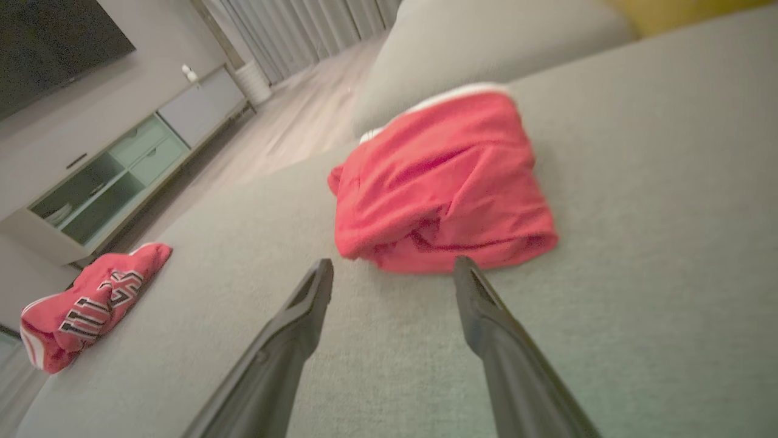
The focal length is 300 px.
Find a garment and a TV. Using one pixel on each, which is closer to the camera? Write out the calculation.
Garment: pixel (433, 184), depth ≈ 19.9 cm
TV: pixel (63, 38), depth ≈ 177.8 cm
Compare the depths: 19.9 < 177.8
Closer to the camera: garment
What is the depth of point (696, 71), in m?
0.245
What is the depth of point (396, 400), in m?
0.178
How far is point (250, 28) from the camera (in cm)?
337.3
